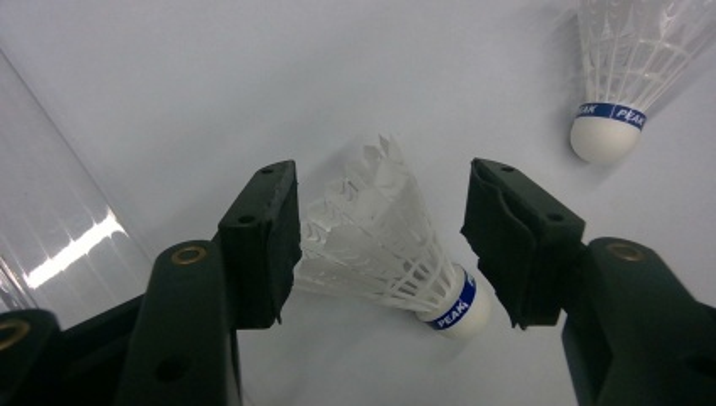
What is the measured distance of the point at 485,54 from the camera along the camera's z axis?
18.0 centimetres

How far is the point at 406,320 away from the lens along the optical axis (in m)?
0.155

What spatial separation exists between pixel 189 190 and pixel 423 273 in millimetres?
103

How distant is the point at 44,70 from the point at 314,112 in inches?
4.66

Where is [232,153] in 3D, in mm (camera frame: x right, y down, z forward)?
(-55, -22, 160)

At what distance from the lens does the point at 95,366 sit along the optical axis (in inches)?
2.42

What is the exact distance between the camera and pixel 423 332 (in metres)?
0.155

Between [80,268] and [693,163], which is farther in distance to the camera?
[693,163]

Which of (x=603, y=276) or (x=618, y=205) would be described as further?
(x=618, y=205)

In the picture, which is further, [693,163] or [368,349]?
[693,163]

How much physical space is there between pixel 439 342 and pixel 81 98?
0.186 meters

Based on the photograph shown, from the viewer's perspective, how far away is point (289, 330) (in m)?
0.150

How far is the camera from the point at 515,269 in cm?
8.3

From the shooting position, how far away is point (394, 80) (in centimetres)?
17.3

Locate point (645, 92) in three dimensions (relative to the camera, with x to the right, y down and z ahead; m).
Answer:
(0.119, -0.046, 0.150)

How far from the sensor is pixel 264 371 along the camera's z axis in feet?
0.479

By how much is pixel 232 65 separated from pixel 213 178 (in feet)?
0.175

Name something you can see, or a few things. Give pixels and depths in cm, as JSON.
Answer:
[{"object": "shuttlecock", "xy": [384, 246], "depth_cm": 11.3}]
